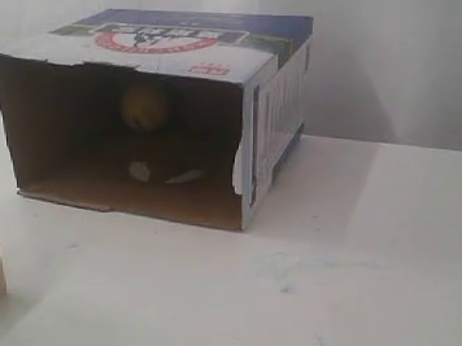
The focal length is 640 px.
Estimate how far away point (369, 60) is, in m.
0.739
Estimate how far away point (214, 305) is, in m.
0.477
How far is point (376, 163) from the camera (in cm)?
67.0
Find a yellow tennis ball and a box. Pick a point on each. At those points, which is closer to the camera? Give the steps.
Yellow tennis ball: pixel (147, 108), depth: about 73.3 cm
Box: pixel (227, 71), depth: about 50.8 cm
Comparison: 50.8 < 73.3
Closer to the camera: box
